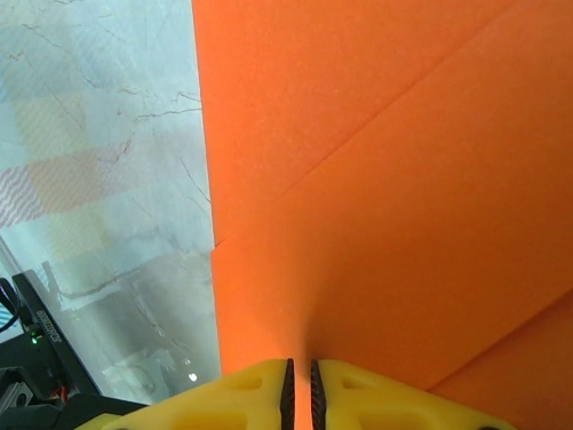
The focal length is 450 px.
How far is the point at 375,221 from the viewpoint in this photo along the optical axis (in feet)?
0.22

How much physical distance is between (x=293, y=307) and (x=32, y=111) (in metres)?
0.18

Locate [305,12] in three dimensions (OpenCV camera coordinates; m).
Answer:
(0.003, -0.029, 0.065)

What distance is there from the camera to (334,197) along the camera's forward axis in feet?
0.24

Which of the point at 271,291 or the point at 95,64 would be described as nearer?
the point at 271,291

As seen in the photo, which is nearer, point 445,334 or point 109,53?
point 445,334

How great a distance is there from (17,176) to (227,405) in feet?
0.94

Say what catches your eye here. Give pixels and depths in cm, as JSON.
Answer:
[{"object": "orange sheet", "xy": [416, 165], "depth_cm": 5.9}]

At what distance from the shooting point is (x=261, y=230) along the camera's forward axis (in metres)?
0.09

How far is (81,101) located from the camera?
0.15 meters

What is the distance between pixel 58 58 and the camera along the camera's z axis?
0.16 meters

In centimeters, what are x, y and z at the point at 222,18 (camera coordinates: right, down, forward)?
(-1.1, -3.5, 8.0)

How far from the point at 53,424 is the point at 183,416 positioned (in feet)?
0.39

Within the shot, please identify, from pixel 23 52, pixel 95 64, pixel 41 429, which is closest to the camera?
pixel 95 64

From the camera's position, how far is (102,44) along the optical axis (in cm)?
12.6

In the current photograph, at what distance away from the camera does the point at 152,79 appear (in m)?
0.11

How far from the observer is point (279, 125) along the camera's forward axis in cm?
7.7

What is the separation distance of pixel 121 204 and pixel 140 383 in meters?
0.11
